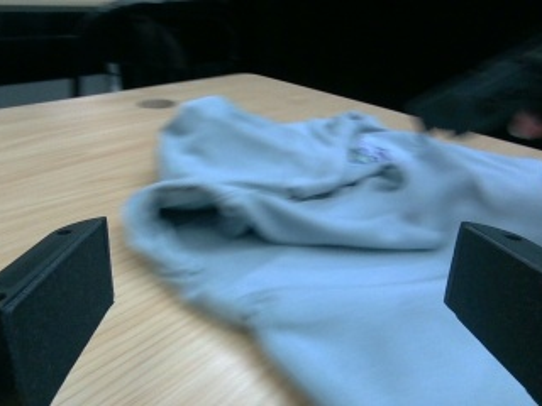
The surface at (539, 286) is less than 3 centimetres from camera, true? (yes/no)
No
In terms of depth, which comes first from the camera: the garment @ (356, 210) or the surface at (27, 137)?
garment @ (356, 210)
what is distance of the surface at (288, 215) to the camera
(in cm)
22
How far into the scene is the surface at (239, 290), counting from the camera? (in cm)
19
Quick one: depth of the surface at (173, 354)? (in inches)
6
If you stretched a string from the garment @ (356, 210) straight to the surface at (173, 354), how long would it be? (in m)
0.16
